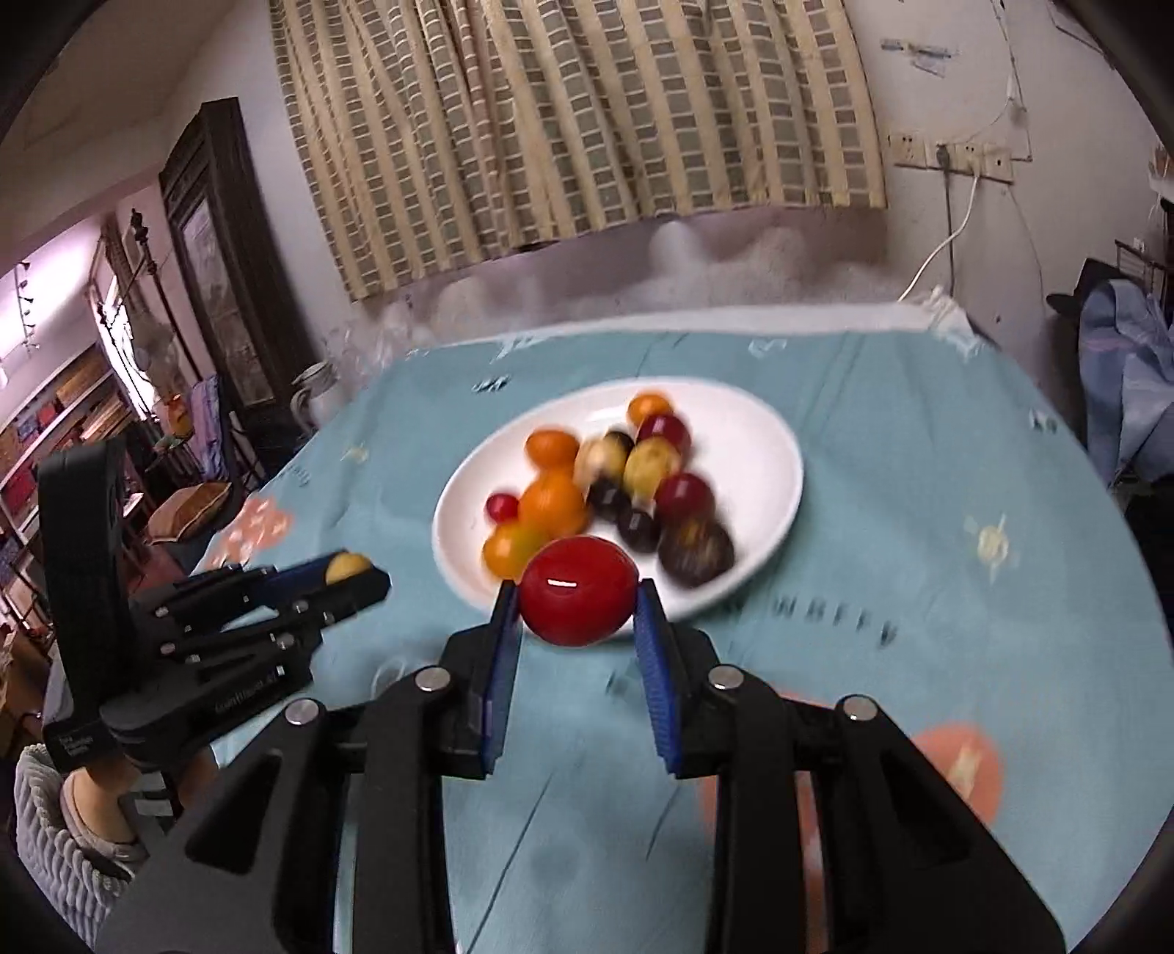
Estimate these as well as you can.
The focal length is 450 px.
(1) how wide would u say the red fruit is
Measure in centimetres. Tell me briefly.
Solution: Somewhere near 3.0 cm.
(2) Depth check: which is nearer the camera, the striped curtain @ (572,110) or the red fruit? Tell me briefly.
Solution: Closer: the red fruit
